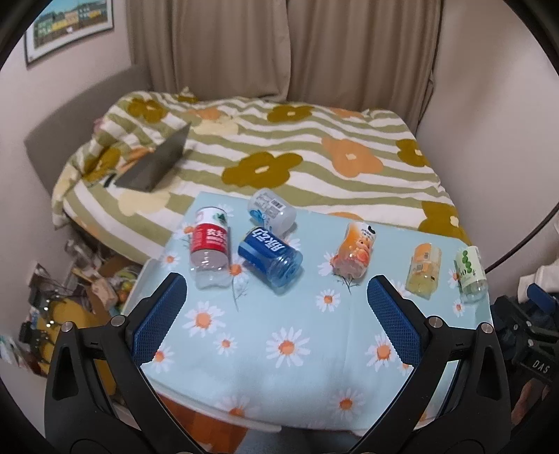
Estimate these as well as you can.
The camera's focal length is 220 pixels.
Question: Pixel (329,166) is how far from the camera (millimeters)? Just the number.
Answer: 832

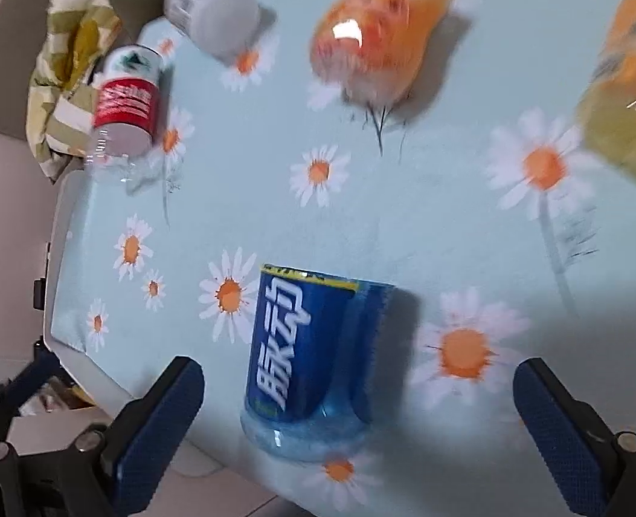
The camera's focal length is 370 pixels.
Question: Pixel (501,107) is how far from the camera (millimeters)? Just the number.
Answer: 172

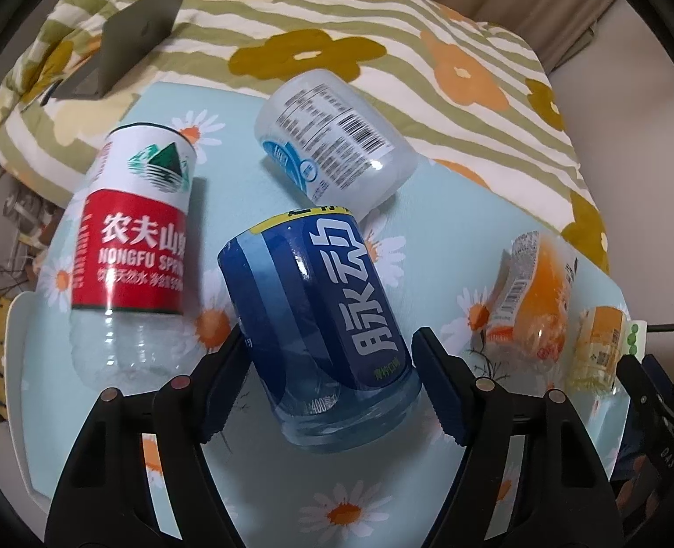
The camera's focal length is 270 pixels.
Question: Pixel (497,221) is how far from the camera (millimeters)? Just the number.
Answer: 196

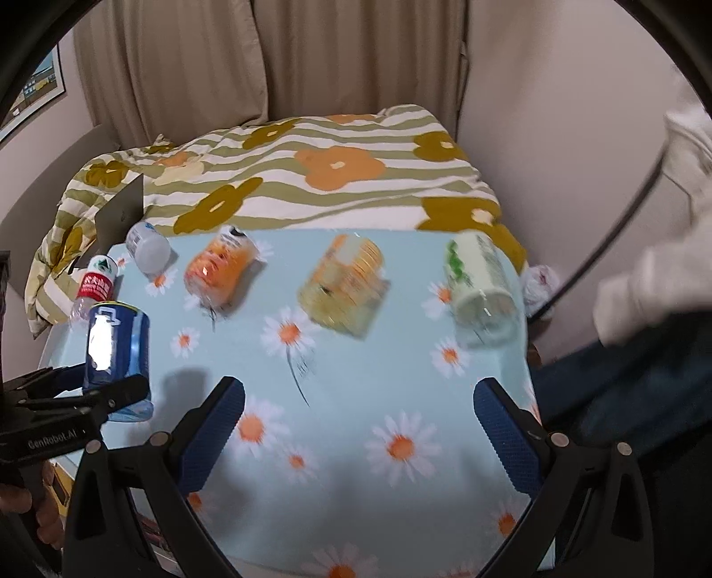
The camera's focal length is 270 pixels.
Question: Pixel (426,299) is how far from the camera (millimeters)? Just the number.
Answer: 297

